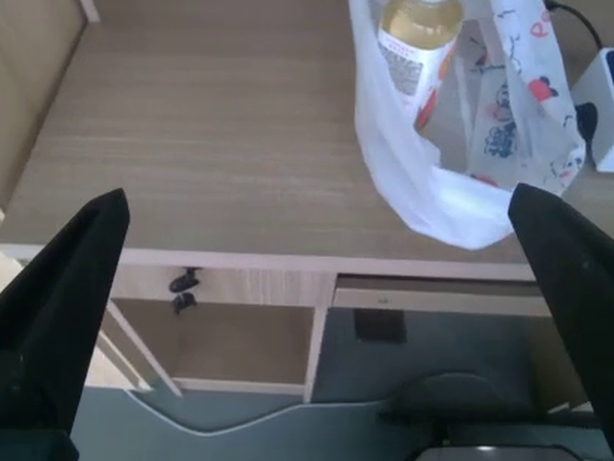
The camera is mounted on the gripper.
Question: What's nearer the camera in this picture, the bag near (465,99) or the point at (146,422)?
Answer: The bag near (465,99)

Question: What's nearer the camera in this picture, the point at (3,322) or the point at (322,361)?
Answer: The point at (3,322)

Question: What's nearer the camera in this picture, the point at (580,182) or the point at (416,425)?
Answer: The point at (580,182)

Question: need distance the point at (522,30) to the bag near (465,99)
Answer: 8.3 centimeters

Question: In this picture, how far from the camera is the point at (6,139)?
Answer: 45.9 centimeters

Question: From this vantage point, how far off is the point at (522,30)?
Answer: 49.2 centimeters

